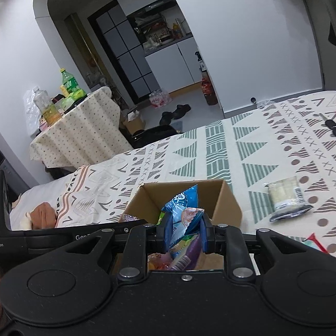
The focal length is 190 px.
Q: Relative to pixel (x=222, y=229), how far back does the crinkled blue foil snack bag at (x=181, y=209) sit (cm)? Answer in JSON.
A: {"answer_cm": 4.8}
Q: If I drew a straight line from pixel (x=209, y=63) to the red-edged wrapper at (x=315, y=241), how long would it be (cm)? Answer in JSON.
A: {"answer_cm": 140.1}
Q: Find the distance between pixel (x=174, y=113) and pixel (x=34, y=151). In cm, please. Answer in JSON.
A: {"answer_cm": 144.2}
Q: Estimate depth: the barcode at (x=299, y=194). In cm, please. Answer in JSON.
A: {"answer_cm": 24.4}
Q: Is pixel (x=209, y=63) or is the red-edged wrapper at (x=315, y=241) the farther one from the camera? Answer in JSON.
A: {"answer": "pixel (x=209, y=63)"}
